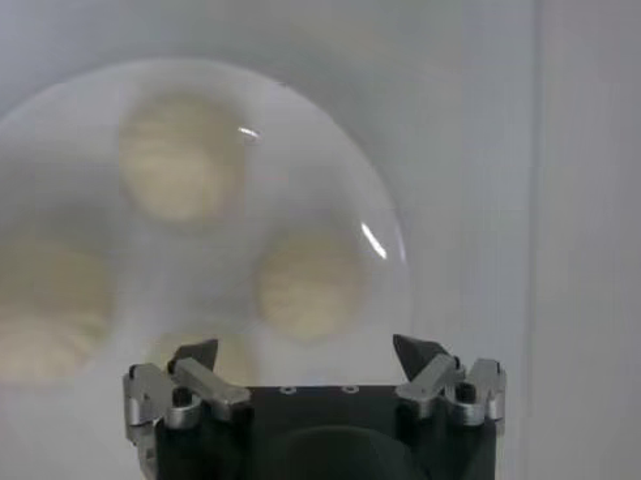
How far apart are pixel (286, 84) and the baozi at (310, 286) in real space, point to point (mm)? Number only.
156

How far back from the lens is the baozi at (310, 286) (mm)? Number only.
325

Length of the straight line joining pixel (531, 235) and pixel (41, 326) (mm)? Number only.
440

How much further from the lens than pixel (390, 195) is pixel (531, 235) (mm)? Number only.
82

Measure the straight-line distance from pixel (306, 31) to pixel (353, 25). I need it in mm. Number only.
46

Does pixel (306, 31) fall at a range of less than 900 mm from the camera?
Yep.

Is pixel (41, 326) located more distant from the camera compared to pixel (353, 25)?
Nope.

